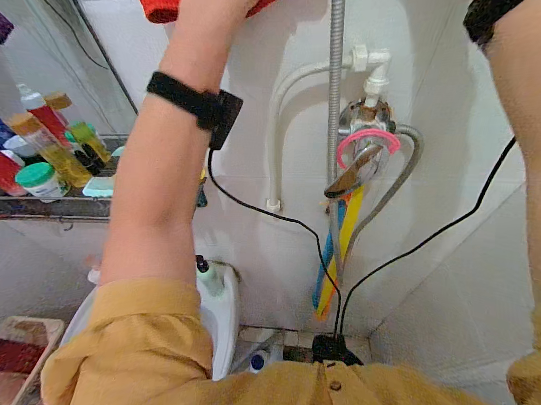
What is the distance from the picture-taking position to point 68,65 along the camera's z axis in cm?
96.2

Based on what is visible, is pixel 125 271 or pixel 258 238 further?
pixel 258 238

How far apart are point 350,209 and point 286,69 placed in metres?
0.259

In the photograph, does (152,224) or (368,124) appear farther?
(368,124)

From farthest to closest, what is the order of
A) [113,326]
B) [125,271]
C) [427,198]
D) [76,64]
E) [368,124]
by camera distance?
1. [76,64]
2. [427,198]
3. [368,124]
4. [125,271]
5. [113,326]

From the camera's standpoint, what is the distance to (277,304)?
0.883 meters

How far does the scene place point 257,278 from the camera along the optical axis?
855 millimetres

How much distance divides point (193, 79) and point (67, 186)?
0.445m

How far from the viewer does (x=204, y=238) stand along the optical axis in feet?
2.316

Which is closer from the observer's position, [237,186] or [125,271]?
[125,271]

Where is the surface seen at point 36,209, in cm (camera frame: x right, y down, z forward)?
(-64.9, 1.8, 65.2)

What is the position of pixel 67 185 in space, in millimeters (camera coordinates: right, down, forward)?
(-416, -35, 482)

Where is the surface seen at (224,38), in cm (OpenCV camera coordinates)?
(-4.3, -15.1, 21.7)

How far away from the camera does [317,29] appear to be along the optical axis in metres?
0.312

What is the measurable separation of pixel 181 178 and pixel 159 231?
0.055 metres

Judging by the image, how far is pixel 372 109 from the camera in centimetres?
33.0

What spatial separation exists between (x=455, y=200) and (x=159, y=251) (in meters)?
0.544

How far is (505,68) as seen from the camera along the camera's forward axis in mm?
192

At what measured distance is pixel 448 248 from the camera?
2.128 ft

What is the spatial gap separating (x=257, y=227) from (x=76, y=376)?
619 mm

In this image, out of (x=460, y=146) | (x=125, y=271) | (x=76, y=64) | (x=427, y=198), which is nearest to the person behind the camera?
(x=125, y=271)

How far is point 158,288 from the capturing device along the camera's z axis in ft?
0.719

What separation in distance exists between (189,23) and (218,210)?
0.519 metres
